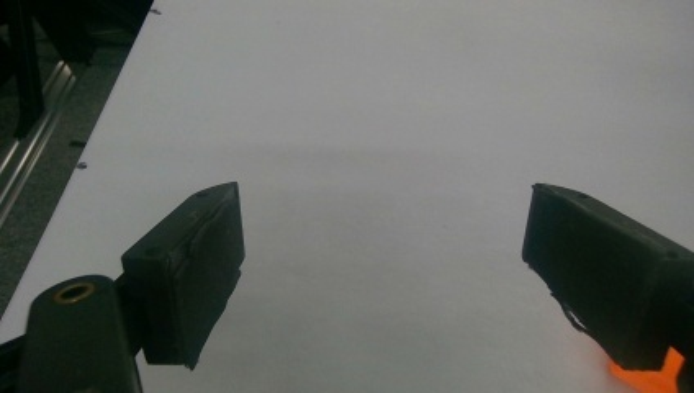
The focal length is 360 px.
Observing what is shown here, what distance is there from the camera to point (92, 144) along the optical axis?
0.536 feet

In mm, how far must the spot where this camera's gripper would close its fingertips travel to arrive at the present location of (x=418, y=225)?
47

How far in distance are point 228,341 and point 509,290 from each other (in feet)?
0.35

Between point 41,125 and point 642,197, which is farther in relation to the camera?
point 41,125

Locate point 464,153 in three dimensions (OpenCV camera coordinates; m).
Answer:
(0.059, -0.022, 0.179)

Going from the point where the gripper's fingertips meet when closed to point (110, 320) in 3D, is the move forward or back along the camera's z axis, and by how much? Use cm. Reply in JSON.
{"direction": "back", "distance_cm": 5.8}

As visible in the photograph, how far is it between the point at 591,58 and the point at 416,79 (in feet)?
0.43

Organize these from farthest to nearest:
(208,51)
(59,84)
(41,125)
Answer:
(59,84) > (41,125) > (208,51)

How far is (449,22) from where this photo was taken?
249 mm

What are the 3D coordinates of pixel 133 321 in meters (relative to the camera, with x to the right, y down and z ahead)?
(-0.038, 0.022, 0.063)

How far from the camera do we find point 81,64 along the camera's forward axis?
46.08 inches

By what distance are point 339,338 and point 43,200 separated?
106.5cm

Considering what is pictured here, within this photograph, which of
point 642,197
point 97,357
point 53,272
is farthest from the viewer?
point 642,197

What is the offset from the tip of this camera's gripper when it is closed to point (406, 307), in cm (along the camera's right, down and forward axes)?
(1.2, 3.9, 2.1)

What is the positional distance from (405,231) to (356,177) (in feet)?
0.11

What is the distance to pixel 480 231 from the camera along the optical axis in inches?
6.04

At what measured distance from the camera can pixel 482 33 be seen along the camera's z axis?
0.24 metres

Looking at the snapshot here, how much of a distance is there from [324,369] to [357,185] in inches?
3.04

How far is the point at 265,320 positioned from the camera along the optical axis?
0.412 feet

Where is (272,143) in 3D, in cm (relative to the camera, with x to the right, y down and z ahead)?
(-3.6, -2.6, 17.2)

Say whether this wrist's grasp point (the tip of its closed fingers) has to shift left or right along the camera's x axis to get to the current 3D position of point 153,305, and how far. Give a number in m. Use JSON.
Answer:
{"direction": "left", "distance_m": 0.044}

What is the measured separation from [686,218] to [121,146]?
10.55 inches

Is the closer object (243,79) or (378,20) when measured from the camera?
(243,79)

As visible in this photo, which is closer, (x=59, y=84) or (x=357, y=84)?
(x=357, y=84)

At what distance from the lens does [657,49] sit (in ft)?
0.83

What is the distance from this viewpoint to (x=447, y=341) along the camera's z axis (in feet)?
0.41

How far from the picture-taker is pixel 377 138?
0.588 ft
